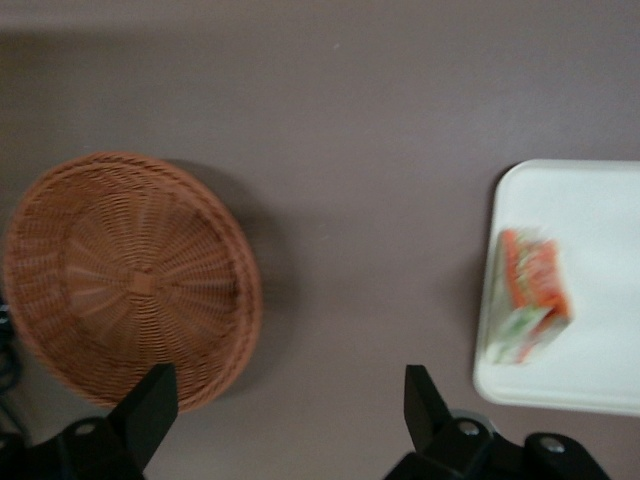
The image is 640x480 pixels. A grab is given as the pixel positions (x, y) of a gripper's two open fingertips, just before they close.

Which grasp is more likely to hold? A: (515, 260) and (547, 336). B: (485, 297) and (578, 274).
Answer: B

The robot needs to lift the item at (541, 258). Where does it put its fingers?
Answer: [[486, 302], [578, 295]]

